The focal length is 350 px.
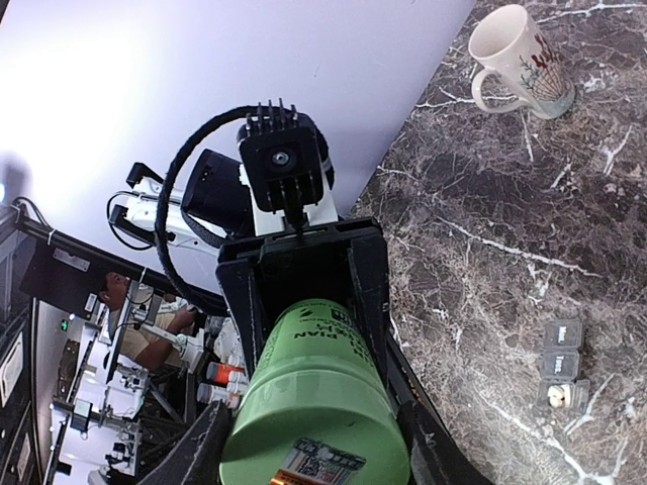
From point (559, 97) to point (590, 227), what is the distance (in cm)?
17.3

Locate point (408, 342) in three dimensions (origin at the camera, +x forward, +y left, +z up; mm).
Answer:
(466, -135, -140)

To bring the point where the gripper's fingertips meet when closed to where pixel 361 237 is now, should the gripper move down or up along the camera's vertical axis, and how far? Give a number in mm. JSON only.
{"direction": "up", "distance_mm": 55}

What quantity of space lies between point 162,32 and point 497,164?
0.65m

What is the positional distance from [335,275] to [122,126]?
64.7cm

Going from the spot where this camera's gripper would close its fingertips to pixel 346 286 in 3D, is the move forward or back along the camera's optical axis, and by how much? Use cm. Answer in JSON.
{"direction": "forward", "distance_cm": 10.8}

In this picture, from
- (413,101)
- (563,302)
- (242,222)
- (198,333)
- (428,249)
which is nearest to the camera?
(242,222)

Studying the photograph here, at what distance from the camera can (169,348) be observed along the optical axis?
1461 mm

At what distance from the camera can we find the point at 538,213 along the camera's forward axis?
35.2 cm

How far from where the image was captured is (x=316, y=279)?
19.8 centimetres

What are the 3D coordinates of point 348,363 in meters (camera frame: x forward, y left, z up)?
(0.096, -0.010, -0.035)

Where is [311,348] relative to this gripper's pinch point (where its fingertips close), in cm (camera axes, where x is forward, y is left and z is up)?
(1.2, 0.1, 1.9)

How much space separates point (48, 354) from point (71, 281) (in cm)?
501.0

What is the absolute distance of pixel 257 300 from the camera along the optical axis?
17.6cm

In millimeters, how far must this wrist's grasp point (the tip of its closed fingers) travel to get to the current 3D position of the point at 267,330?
81

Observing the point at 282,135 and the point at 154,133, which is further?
the point at 154,133

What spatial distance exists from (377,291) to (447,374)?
0.29 meters

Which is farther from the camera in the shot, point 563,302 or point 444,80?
point 444,80

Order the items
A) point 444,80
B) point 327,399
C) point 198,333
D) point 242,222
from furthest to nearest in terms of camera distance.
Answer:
point 198,333, point 444,80, point 242,222, point 327,399

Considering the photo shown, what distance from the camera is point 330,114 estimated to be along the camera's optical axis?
0.71m

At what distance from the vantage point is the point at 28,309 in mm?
3837

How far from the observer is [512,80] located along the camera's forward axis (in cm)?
33.4

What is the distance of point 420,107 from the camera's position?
2.197 ft

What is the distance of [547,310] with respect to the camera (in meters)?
0.30

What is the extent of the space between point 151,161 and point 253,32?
34.1 centimetres

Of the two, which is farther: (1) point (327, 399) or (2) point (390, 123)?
(2) point (390, 123)

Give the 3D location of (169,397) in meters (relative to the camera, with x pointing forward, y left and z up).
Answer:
(3.490, 1.664, -1.781)
